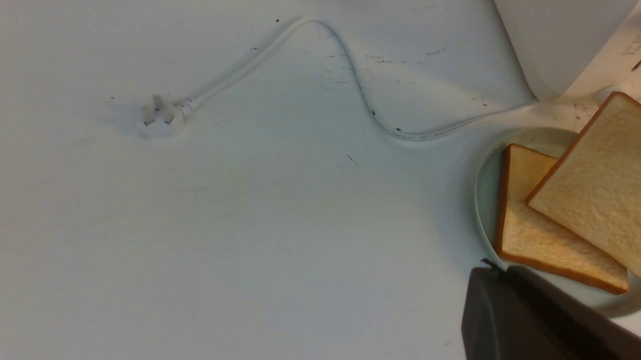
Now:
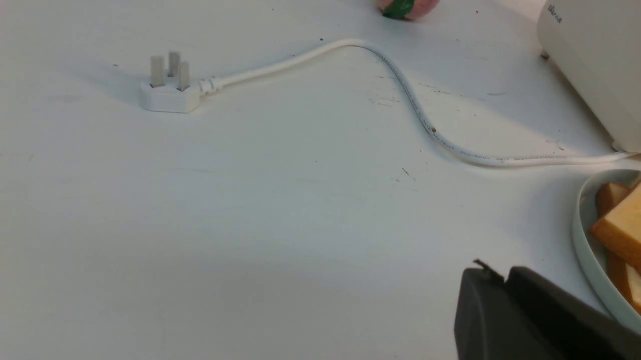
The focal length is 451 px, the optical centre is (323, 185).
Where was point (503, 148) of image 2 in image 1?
[432, 116]
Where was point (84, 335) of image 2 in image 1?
[146, 325]
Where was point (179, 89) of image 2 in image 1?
[166, 122]
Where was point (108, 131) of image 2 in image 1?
[124, 169]
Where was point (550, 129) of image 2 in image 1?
[479, 84]
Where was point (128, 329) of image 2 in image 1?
[170, 317]
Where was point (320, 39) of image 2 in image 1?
[277, 21]
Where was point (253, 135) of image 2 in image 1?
[229, 148]
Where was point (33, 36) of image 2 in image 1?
[42, 83]
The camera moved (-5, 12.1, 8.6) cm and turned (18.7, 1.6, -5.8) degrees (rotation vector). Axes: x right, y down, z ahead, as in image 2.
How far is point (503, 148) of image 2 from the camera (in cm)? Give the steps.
Same point in image 1: (432, 116)
Lens distortion: small
With the camera's turn undone = (432, 116) rotated by (-18.7, -1.6, 5.8) degrees = (418, 275)
Disparity in y = 275 − 148 = 127 px
Pixels from centre = 275 − 185 = 90 px
Depth = (focal length × move down − pixels from centre × move ahead) ÷ disparity = (451 × 12.1 − 90 × 8.6) ÷ 127 = (5457.1 − 774) ÷ 127 = 4683.1 ÷ 127 = 36.9 cm
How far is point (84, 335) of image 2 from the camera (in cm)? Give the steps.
Same point in image 1: (146, 325)
Lens distortion: small
With the camera's turn undone = (146, 325) rotated by (-18.7, -1.6, 5.8) degrees = (75, 490)
Disparity in y = 490 − 335 = 155 px
Pixels from centre = 490 − 185 = 305 px
Depth = (focal length × move down − pixels from centre × move ahead) ÷ disparity = (451 × 12.1 − 305 × 8.6) ÷ 155 = (5457.1 − 2623) ÷ 155 = 2834.1 ÷ 155 = 18.3 cm
